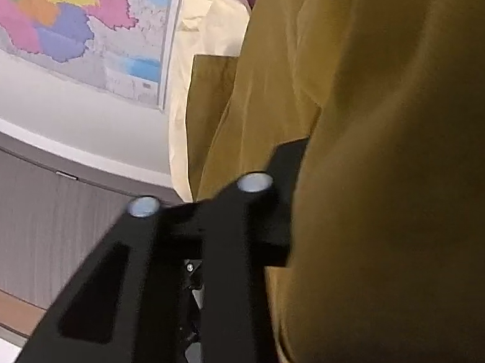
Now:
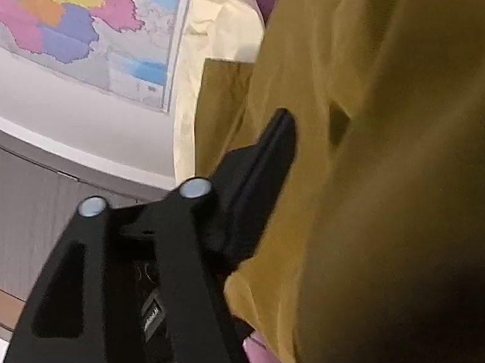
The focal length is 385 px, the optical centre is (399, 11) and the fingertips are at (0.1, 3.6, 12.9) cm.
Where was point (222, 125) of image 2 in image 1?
[213, 119]
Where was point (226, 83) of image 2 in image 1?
[216, 78]
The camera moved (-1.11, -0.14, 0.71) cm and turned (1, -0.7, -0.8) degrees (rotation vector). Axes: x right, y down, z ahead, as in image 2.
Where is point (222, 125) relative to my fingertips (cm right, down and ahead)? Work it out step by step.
In image 1: (213, 119)
Lens distortion: too large to triangulate
Estimated depth ≈ 32.1 cm
Right of the camera ≈ -16.4 cm
Down from the camera ≈ 10.6 cm
Offset = (right, down, depth) - fingertips = (-16.4, 10.6, 32.1) - (0.1, 3.6, 12.9) = (-16.5, 7.0, 19.2) cm
Would the fingertips close on that exact spot? no
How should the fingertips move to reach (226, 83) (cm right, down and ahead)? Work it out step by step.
In image 1: (216, 78)
Lens distortion: too large to triangulate
Estimated depth ≈ 33.0 cm
Right of the camera ≈ -16.1 cm
Down from the camera ≈ 6.8 cm
Offset = (right, down, depth) - fingertips = (-16.1, 6.8, 33.0) - (0.1, 3.6, 12.9) = (-16.2, 3.2, 20.1) cm
Would the fingertips close on that exact spot? no
